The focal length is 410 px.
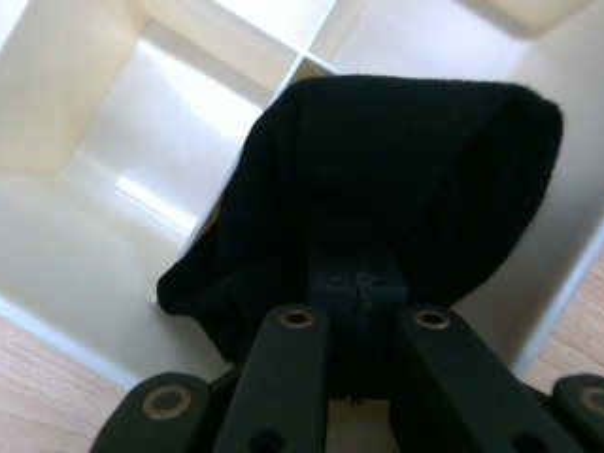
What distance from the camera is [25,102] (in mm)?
99

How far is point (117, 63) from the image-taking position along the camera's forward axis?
0.417ft

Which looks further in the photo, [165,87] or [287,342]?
[165,87]

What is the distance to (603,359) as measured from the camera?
142 mm

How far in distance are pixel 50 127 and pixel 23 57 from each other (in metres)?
0.026

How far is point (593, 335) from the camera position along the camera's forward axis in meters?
0.141

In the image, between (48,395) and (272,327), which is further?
(48,395)

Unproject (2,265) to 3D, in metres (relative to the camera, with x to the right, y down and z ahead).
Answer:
(-0.051, 0.007, 0.070)

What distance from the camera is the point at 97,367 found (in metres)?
0.061

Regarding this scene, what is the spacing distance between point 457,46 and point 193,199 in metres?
0.100

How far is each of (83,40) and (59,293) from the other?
0.071 m

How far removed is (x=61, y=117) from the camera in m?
0.116

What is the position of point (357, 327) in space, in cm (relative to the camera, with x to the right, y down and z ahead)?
(1.0, 1.9, 7.6)

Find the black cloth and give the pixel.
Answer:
(395, 178)

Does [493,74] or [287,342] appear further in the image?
[493,74]

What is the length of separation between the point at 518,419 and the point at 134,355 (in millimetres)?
50

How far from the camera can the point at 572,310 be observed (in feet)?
0.462

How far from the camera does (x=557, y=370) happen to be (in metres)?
0.142
